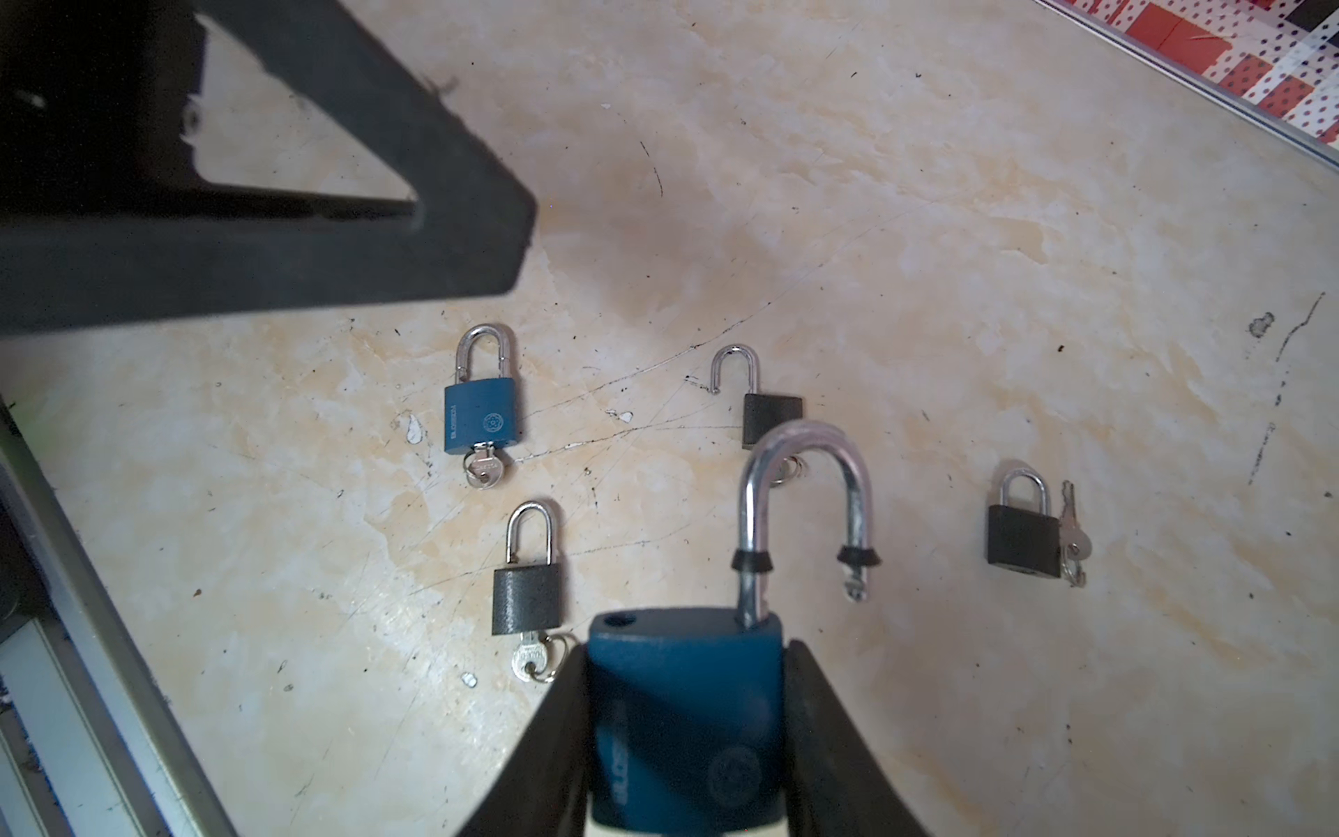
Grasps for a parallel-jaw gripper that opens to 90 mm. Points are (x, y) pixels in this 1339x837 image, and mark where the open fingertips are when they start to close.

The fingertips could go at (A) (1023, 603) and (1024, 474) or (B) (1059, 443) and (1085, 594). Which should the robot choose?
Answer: A

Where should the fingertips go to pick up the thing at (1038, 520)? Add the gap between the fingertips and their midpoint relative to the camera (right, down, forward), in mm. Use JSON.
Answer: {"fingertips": [[1006, 485], [1045, 603]], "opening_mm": 56, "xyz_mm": [179, 64, 242]}

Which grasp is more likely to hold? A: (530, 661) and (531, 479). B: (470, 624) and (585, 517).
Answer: A

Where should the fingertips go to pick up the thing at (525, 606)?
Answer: [[475, 582], [584, 569]]

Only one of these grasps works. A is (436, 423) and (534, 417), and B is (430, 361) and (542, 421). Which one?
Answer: A

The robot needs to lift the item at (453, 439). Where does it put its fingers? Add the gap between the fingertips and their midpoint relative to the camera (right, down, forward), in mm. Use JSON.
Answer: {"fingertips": [[432, 446], [539, 430]], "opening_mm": 58, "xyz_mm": [-105, 15, 258]}

